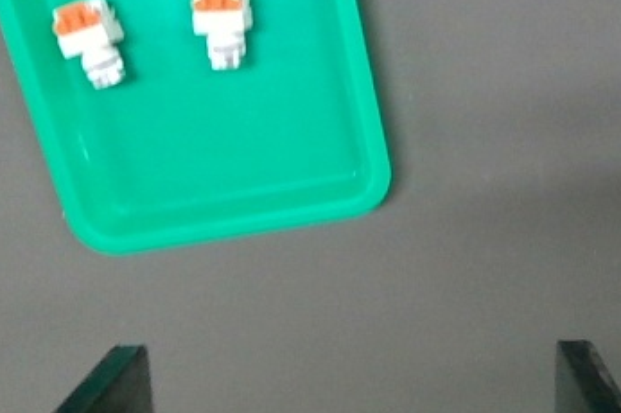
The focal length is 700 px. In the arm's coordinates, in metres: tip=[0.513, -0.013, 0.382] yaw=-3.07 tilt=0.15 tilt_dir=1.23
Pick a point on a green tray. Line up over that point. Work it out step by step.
Green tray: pixel (343, 47)
Spot straight below the gripper: (417, 93)
Gap right in the picture ~ -0.052 m
Gap up in the picture ~ 0.039 m
Picture right, in the arm's axes = (cos(yaw), sin(yaw)) = (cos(-3.07), sin(-3.07)) = (-0.997, -0.072)
Picture up, in the arm's axes = (-sin(yaw), cos(yaw)) = (0.072, -0.997)
Move = gap right * picture right + gap up * picture up = -0.052 * (-0.997, -0.072) + 0.039 * (0.072, -0.997) = (0.055, -0.035) m
Goal = tip + move = (0.513, -0.013) + (0.055, -0.035) = (0.568, -0.048) m
Distance to move = sqrt(0.055**2 + (-0.035)**2) = 0.065 m
Lined up already (within 0.02 m)? 0.065 >= 0.02, so no
